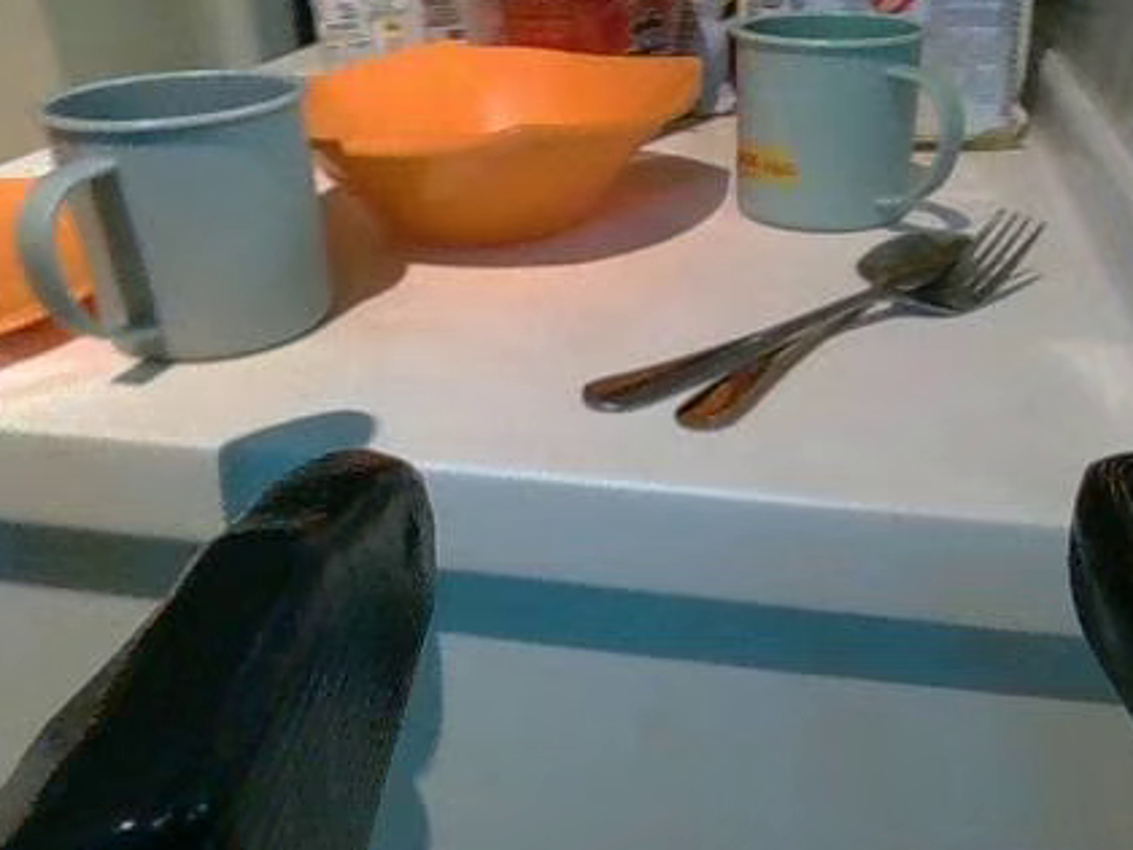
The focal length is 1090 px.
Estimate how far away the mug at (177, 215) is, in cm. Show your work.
True size ≈ 9.0 cm
Opposite edges: (16, 239), (315, 196)
Apparent size = √((315 - 16)² + (239 - 196)²) = 302 px
Distance from the camera = focal length · true size / apparent size = 1090 · 9.0 / 302 = 32.5 cm
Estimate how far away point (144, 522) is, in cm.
31.8
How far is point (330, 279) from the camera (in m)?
0.388
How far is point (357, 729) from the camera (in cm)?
7.9
